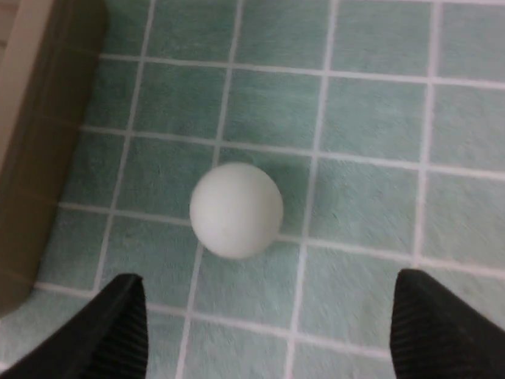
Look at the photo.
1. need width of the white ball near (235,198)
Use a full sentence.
The physical width of the white ball near (235,198) comes out to 1.5 inches.
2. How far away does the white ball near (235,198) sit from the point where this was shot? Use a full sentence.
The camera is separated from the white ball near (235,198) by 8.8 inches.
